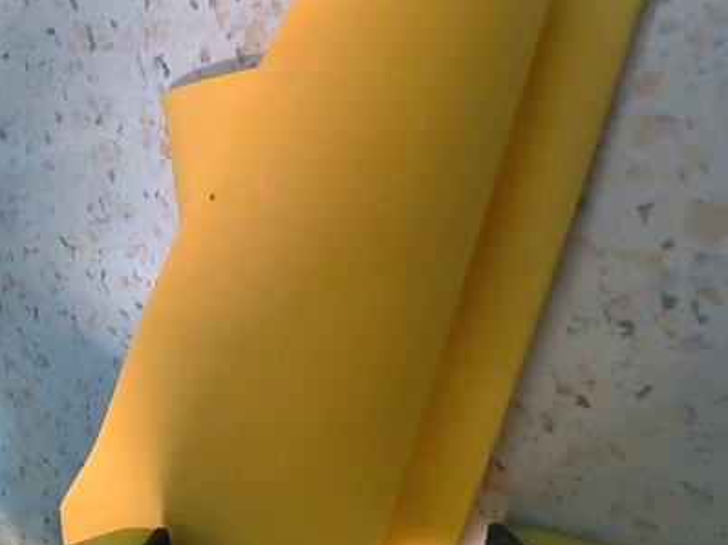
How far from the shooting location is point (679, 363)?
0.247 ft

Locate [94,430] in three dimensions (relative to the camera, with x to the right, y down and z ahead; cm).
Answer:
(-6.1, 3.6, 15.8)

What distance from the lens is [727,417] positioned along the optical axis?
0.241 feet

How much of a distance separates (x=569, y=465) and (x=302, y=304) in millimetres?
38

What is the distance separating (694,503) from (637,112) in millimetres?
41

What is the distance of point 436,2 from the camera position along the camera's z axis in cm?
6.7

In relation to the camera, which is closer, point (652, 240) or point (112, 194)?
point (652, 240)

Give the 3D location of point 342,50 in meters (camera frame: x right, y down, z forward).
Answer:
(-0.002, -0.021, 0.069)

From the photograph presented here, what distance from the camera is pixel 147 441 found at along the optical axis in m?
0.085

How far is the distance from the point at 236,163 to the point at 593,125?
0.036 metres

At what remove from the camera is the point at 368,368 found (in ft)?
0.248

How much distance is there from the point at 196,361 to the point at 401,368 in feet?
0.074

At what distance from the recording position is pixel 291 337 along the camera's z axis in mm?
75

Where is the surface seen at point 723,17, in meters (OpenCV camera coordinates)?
(0.033, -0.023, 0.068)

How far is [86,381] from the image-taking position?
0.155m

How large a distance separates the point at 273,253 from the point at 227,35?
0.050 meters

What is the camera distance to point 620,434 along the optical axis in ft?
0.264

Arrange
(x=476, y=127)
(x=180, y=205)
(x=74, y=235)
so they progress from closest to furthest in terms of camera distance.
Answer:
1. (x=476, y=127)
2. (x=180, y=205)
3. (x=74, y=235)

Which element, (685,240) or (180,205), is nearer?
(685,240)

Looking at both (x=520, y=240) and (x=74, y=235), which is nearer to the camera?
(x=520, y=240)

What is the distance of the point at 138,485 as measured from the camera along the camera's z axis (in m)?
0.088

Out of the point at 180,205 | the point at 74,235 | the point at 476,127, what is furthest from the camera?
the point at 74,235
